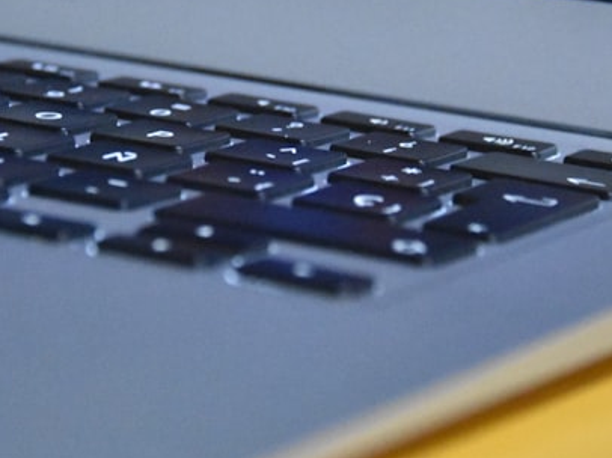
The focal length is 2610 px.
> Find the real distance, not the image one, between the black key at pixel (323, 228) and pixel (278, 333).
3.3 centimeters
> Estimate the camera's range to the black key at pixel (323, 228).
29.8 centimeters
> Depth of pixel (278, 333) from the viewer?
26.8 centimeters
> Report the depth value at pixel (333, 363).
26.0 centimeters
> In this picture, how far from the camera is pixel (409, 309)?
27.5 centimeters
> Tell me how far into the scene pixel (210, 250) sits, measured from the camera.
28.9 centimeters
